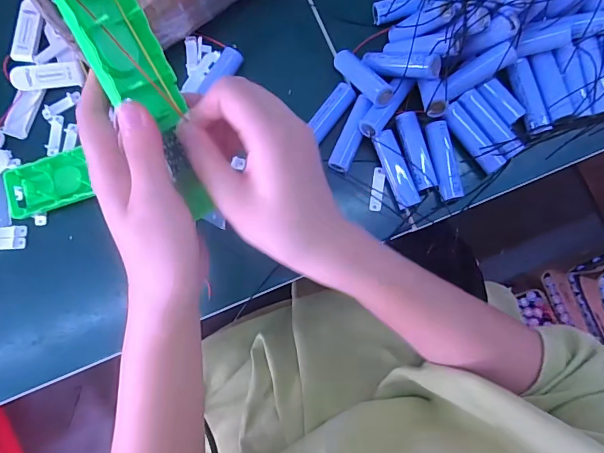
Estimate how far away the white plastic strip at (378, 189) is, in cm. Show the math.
Edges: (380, 167), (374, 211)
True span ≈ 3.8 cm
Span in the image = √((380 − 374)² + (211 − 167)²) = 44 px
Focal length ≈ 430 px
Depth = focal length × true span / span in the image = 430 × 3.8 / 44 = 37.1 cm
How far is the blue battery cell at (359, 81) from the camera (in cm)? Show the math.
Edges: (335, 54), (389, 101)
True span ≈ 5.8 cm
Span in the image = √((389 − 335)² + (101 − 54)²) = 72 px
Depth = focal length × true span / span in the image = 430 × 5.8 / 72 = 34.6 cm
